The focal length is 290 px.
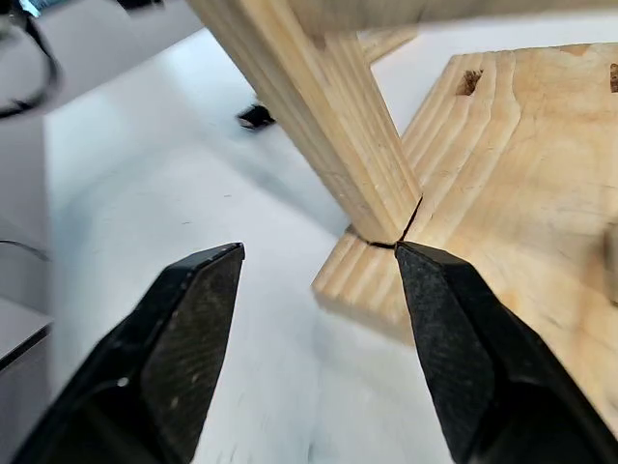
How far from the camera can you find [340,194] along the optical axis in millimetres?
141

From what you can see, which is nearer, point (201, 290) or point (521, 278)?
point (201, 290)

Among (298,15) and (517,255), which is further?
(517,255)

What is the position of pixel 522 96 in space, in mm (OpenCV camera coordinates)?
(134, -94, 188)

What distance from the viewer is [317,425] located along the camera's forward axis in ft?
0.398

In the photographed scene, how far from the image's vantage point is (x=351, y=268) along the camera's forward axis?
0.514ft

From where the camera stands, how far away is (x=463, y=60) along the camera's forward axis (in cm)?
24.0

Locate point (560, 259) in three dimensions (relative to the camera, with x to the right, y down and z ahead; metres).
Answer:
(0.100, 0.007, 0.119)

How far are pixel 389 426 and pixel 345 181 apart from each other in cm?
10.1

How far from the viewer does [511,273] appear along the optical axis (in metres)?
0.123

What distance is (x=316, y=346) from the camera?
0.466 ft

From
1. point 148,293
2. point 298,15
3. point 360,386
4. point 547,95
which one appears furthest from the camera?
point 547,95

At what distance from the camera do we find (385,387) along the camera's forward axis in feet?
0.402

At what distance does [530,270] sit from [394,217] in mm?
60

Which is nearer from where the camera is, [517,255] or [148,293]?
[148,293]

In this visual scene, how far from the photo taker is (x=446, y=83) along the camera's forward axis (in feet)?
0.745

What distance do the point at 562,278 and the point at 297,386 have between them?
0.386 feet

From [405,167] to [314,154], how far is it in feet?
0.166

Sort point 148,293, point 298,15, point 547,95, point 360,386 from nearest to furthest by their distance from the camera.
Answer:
point 148,293
point 298,15
point 360,386
point 547,95

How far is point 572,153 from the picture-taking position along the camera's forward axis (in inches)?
5.85

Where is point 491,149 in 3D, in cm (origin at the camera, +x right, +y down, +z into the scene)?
(10.2, -5.4, 16.9)

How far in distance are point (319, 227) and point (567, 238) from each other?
12.1cm

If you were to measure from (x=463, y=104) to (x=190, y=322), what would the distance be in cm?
22.3
